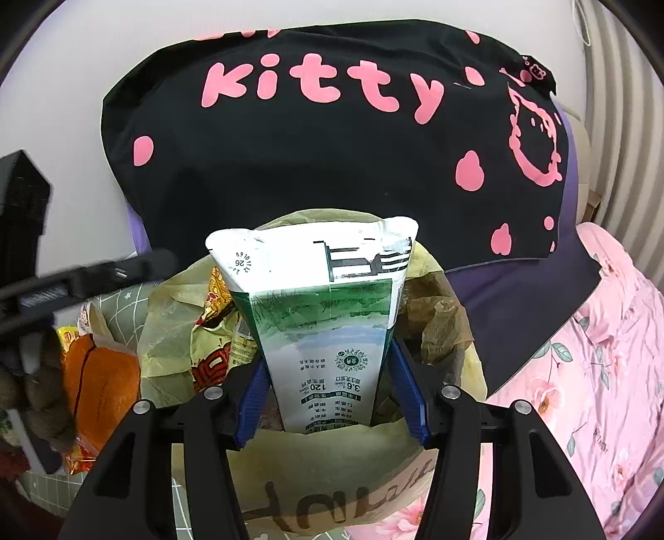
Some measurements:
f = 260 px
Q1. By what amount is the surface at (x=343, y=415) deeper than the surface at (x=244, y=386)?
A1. 3.3 centimeters

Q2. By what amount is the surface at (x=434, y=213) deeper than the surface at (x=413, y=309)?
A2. 17.1 centimeters

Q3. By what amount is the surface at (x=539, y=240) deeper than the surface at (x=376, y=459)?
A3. 38.1 centimeters

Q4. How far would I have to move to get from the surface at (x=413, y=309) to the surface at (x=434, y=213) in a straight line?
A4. 22.1 centimeters

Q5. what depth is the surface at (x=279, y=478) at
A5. 7.9 centimeters

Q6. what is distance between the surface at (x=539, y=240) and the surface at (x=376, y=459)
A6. 63.5 centimeters

